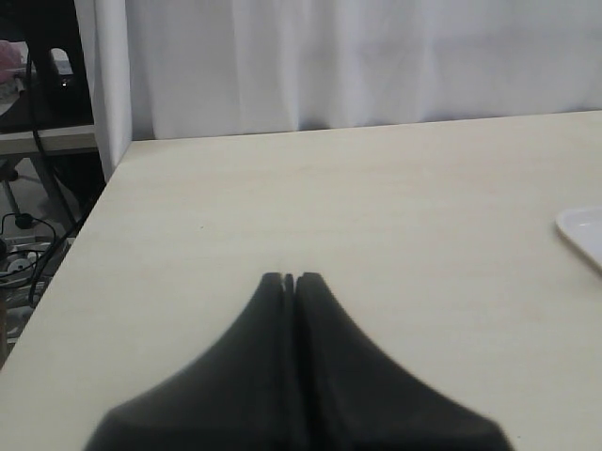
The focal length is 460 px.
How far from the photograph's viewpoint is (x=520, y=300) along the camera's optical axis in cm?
37.0

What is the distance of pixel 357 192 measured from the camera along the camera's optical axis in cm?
52.7

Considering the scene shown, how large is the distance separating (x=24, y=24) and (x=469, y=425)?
0.803m

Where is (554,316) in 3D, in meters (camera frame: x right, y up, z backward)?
(0.193, -0.085, -0.354)

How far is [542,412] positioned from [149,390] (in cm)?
25.3

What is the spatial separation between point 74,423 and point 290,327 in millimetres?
271

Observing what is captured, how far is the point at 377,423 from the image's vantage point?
5.4cm

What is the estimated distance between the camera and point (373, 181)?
1.794ft

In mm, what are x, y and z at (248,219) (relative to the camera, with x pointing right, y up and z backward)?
(-54, -16, -490)

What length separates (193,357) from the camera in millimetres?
338

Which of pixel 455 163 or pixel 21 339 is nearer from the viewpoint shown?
pixel 21 339

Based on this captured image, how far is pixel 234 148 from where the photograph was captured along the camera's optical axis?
25.28 inches

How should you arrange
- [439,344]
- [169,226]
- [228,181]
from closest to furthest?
1. [439,344]
2. [169,226]
3. [228,181]

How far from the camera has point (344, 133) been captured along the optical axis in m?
0.671

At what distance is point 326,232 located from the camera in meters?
0.462

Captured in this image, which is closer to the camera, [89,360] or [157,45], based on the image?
[89,360]

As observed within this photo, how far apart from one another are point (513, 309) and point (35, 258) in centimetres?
163.7

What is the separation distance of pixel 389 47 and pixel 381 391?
2.049ft

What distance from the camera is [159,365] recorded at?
13.09 inches

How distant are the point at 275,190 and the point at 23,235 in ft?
6.064

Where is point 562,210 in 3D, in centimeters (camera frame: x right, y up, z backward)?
(26.8, -0.7, -47.5)

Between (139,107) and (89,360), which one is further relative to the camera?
(139,107)

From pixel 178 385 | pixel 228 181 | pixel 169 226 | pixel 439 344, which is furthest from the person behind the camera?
pixel 228 181
